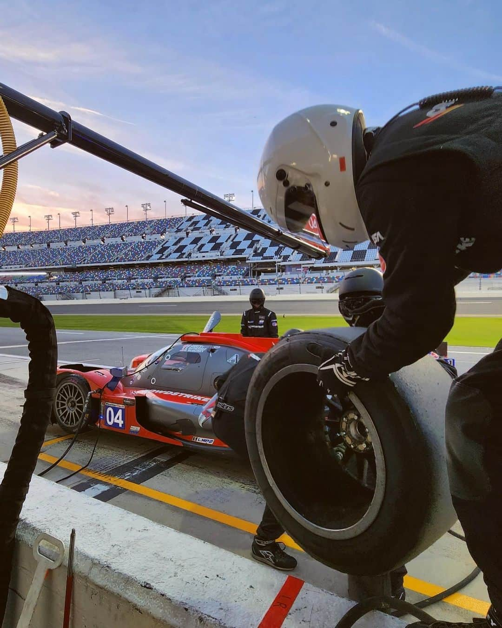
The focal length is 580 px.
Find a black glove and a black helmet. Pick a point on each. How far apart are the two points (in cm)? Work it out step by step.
Black glove: at (338, 375), depth ~ 160.6 cm
Black helmet: at (361, 297), depth ~ 279.2 cm
Offset across the image ~ 38.1 cm
Depth offset = 279.2 - 160.6 = 118.6 cm
Distance = sqrt(offset across the image**2 + depth offset**2) = sqrt(38.1**2 + 118.6**2) = 124.6 cm
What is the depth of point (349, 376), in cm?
158.8
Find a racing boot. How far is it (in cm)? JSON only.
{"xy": [272, 554], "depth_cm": 265.9}
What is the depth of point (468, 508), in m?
1.483
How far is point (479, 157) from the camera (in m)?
1.435
